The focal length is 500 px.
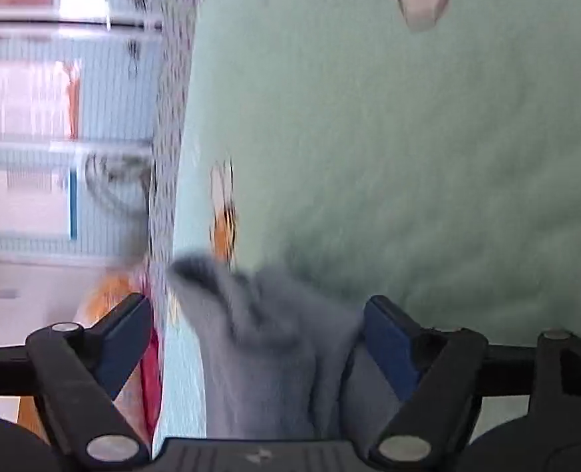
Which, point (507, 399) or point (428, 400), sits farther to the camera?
point (507, 399)

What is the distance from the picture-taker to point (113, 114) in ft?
7.532

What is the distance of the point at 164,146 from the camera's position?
3.853ft

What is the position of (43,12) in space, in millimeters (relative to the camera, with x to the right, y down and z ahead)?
(-1137, -1010, 1913)

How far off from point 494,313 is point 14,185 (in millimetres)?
2664

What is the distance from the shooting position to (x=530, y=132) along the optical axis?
0.104 metres

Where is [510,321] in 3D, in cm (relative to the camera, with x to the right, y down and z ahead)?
(5.3, 2.2, 11.1)

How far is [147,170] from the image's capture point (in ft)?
8.124

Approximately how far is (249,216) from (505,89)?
265mm

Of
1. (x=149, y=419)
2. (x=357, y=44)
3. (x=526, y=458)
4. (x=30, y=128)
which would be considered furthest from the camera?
(x=30, y=128)

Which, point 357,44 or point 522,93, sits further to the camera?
point 357,44

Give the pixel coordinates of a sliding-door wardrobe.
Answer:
(7, 71)

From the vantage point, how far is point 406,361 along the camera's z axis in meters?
0.101

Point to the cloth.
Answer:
(279,351)

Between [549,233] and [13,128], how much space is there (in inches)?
101.45

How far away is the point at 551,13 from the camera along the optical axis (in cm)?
9.2

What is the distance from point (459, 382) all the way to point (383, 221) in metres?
0.100

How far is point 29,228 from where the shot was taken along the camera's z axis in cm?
244.9

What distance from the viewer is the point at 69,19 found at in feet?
6.463
